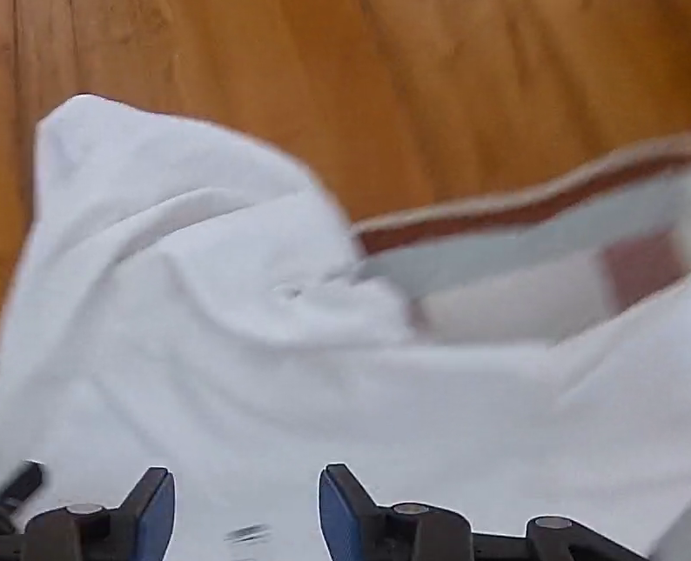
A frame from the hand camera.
point column 50, row 437 distance to camera (inches): 18.1
point column 570, row 321 distance to camera (inches): 17.3
point column 527, row 107 distance to camera (inches): 19.3
point column 112, row 487 distance to camera (inches): 17.4
point column 360, row 203 distance to camera (inches): 19.2
point column 22, row 507 distance to camera (inches): 17.4
depth reading for point column 628, row 496 (inches): 13.6
dist point column 628, row 496 to point column 360, row 203 (inches): 10.9
